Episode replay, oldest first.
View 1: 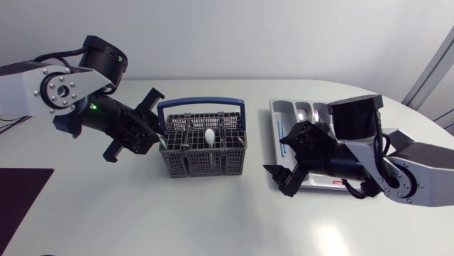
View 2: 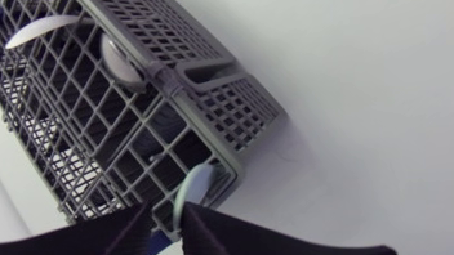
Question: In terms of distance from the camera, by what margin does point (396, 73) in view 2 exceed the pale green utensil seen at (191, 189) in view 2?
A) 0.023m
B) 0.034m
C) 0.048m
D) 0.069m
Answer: D

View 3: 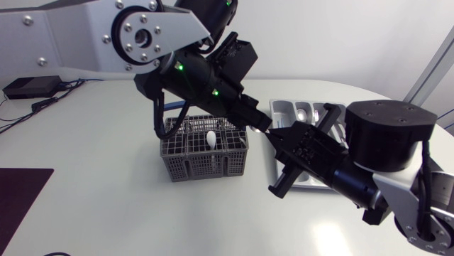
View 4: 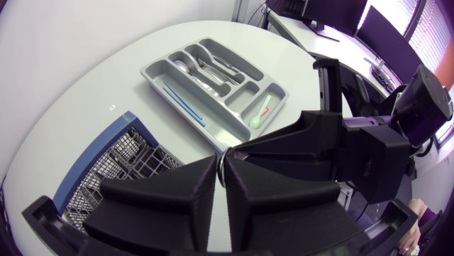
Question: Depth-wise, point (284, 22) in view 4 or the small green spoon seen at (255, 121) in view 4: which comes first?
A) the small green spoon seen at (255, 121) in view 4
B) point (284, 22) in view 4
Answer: A

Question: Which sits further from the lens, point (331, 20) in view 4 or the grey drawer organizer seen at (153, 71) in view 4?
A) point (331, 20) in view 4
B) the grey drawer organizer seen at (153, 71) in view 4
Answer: A

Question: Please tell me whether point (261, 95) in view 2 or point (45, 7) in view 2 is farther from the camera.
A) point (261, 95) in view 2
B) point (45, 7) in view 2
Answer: A

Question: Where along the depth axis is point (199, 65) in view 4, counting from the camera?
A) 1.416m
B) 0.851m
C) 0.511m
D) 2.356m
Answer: C

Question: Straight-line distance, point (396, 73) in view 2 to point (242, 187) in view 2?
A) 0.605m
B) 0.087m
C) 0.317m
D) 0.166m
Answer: D

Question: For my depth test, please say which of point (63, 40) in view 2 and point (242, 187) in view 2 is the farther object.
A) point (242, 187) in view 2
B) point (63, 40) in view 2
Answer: A

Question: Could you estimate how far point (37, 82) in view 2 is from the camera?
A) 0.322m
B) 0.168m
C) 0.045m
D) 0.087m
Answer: B

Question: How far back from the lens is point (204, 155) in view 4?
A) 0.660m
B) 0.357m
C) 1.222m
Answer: B

